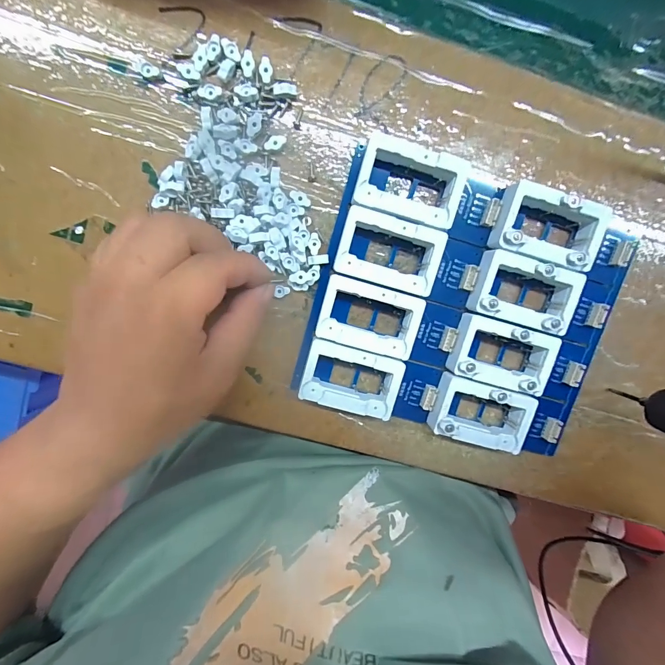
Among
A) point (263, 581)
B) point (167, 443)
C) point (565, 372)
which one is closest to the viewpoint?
point (167, 443)

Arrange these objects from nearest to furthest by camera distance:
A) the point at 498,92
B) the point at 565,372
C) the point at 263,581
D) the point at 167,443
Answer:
1. the point at 167,443
2. the point at 263,581
3. the point at 498,92
4. the point at 565,372

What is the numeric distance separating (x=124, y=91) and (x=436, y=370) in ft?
0.84

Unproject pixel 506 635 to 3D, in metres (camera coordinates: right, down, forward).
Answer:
(0.119, 0.207, 0.243)

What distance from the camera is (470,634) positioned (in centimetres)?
22.5

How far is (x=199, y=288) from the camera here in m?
0.16

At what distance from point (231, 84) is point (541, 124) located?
0.19 metres

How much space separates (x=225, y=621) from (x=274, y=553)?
1.59 inches

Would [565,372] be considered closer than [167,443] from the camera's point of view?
No

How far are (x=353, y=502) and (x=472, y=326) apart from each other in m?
0.14

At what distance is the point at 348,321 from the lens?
9.29 inches

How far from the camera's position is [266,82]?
0.21m

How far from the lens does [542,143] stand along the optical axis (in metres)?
0.22

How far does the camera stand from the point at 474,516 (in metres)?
0.28

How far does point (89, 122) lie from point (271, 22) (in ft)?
0.40

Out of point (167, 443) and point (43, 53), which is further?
point (43, 53)

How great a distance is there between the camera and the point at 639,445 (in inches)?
10.09

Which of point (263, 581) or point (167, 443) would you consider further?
point (263, 581)

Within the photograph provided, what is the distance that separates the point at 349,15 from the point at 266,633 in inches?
13.47

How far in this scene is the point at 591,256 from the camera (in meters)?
0.21

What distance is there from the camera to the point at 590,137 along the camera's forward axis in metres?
0.22

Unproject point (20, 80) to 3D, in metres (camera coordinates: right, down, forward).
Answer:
(-0.179, -0.145, 0.205)

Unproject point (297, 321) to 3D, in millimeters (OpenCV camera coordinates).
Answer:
(-23, -7, 235)
